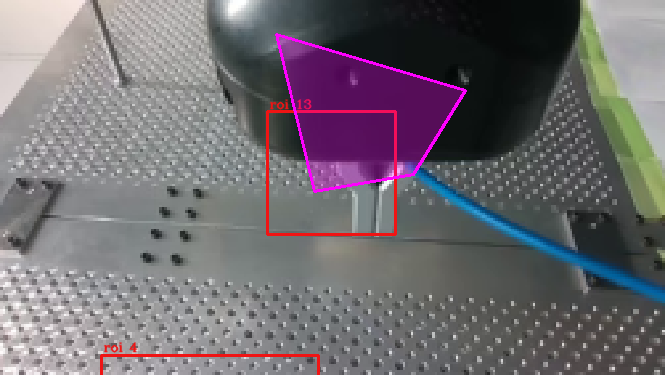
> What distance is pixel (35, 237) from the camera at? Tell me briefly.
That's 21 in.
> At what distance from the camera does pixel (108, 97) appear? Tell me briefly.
About 27 in.
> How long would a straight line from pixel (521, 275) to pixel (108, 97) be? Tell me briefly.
They're about 22 in apart.
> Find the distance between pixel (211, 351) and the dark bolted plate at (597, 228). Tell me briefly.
It comes to 17 in.
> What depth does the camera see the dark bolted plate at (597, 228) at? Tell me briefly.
About 21 in.
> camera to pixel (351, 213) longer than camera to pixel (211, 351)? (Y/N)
Y.
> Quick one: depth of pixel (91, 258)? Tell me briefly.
20 in, roughly.
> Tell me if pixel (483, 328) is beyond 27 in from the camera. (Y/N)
N.
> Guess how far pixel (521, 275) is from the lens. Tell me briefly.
It's 20 in away.
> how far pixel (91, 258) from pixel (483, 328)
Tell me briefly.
Approximately 16 in.
